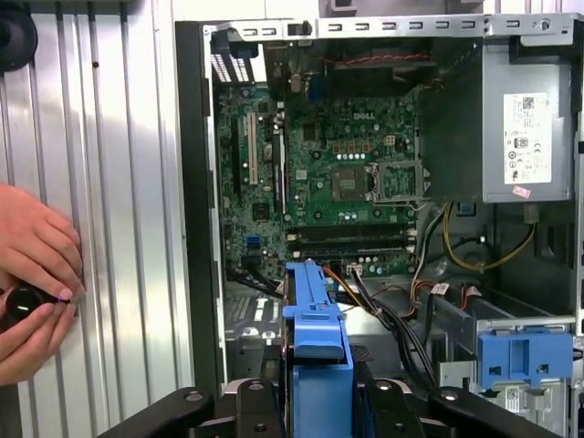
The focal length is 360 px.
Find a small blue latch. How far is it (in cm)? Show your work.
Position in the image: (530, 356)
Opposite edges: (478, 360), (572, 356)
Apparent size = sqrt((572 - 478)^2 + (360 - 356)^2) = 94 px
Actual size: about 8.3 cm
Depth = focal length * actual size / apparent size = 360 * 8.3 / 94 = 31.8 cm
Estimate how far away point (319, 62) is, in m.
0.342
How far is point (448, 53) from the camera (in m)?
0.331
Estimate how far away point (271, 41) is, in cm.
29.3
